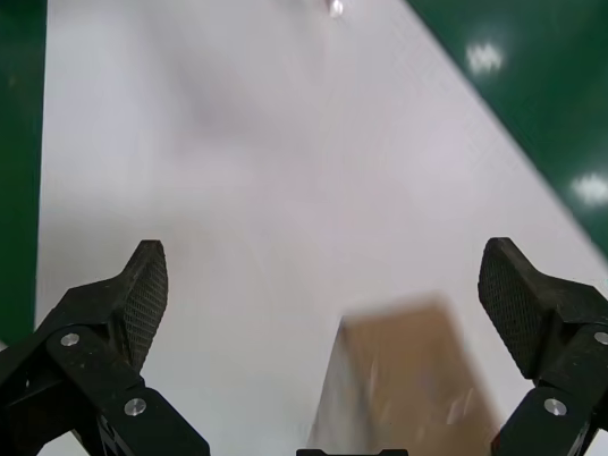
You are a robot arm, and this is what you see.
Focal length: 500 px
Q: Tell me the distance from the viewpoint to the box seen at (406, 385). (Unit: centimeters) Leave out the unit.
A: 20.7
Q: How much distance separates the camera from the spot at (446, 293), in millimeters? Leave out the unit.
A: 476
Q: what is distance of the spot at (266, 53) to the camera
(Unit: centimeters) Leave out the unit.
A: 70.2
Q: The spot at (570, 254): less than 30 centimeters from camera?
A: no
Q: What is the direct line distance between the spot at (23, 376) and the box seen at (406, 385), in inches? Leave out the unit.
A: 6.1
